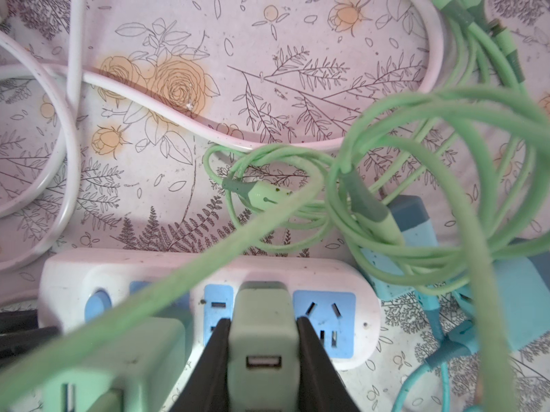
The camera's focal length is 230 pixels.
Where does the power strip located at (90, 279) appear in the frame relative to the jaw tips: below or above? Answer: above
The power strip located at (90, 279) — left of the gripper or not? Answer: yes
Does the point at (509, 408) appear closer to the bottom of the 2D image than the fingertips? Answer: yes
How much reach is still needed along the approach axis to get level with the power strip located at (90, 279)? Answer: 0.03 m
